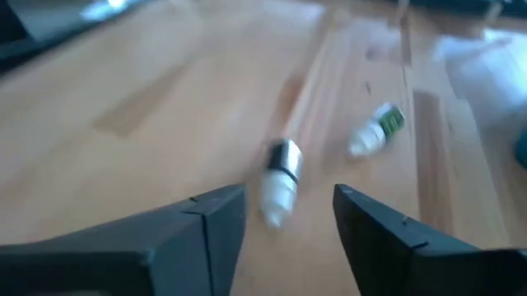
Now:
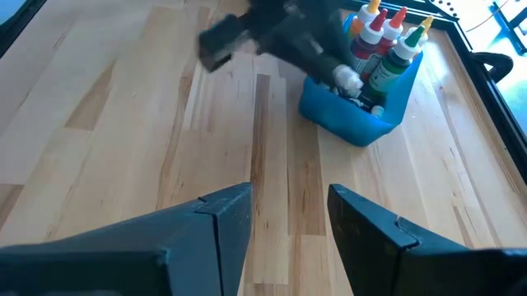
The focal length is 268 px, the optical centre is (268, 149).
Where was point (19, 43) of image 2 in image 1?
[101, 35]
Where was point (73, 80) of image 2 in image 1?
[136, 72]
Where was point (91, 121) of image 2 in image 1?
[133, 124]
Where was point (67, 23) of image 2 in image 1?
[161, 20]
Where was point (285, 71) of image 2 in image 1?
[465, 92]
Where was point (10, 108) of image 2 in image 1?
[43, 95]
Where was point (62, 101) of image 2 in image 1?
[109, 94]
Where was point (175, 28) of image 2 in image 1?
[287, 30]
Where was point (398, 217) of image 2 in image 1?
on the gripper
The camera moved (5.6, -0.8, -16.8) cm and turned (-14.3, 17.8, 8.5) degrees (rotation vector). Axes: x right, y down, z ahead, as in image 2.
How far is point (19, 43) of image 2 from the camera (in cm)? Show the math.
In image 1: (101, 35)
Lens distortion: small
Corrected for the turn = (101, 35) rotated by (14.3, -17.8, -8.5) degrees = (-135, -69)
Parallax in x = -135 - 19 = -154 px
Pixels from centre = -135 - 268 = -403 px
Depth = (focal length * move right - pixels from centre * move ahead) / parallax = (268 * 5.6 - (-403) * (-16.8)) / (-154) = (1500.8 - 6770.4) / (-154) = -5269.6 / (-154) = 34.2 cm
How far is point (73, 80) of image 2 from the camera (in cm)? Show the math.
In image 1: (136, 72)
Lens distortion: small
Corrected for the turn = (136, 72) rotated by (14.3, -17.8, -8.5) degrees = (-41, -5)
Parallax in x = -41 - 73 = -114 px
Pixels from centre = -41 - 268 = -309 px
Depth = (focal length * move right - pixels from centre * move ahead) / parallax = (268 * 5.6 - (-309) * (-16.8)) / (-114) = (1500.8 - 5191.2) / (-114) = -3690.4 / (-114) = 32.4 cm
